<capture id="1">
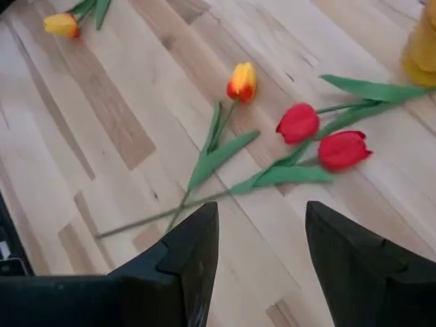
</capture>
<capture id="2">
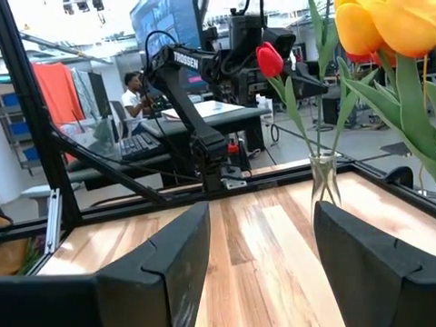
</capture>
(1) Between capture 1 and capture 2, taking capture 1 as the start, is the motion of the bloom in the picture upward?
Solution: Yes.
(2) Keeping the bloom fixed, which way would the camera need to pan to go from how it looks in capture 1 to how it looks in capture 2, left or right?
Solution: Right.
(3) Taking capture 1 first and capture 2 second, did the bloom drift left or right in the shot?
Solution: Left.
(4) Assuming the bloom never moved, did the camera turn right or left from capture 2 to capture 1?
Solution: Left.
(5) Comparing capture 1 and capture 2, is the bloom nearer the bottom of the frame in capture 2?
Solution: No.
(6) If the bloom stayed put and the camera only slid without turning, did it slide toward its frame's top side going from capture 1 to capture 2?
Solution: No.
